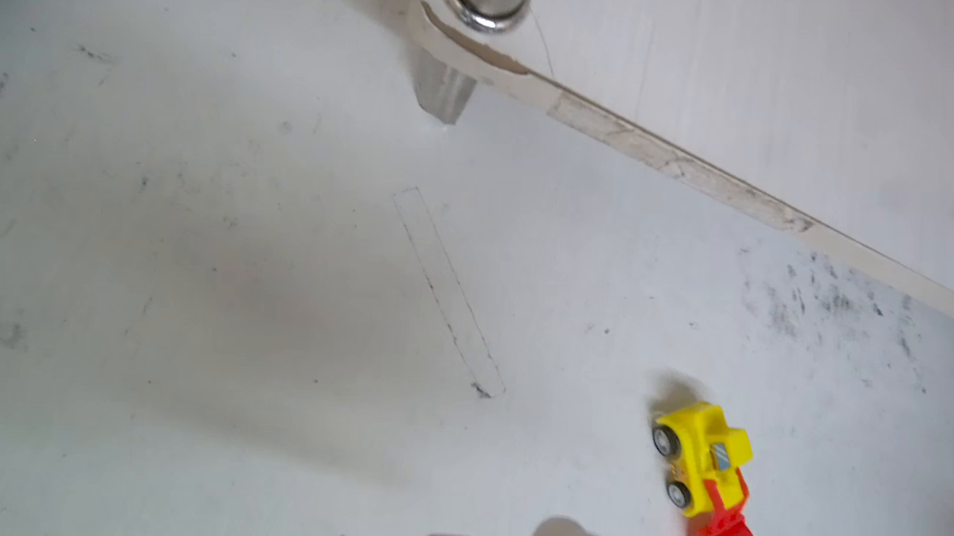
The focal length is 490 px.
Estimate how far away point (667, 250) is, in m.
0.248
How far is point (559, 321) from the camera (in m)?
0.222
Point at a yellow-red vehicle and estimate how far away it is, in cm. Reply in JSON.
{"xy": [706, 450], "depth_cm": 21.2}
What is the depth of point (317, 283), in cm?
18.9
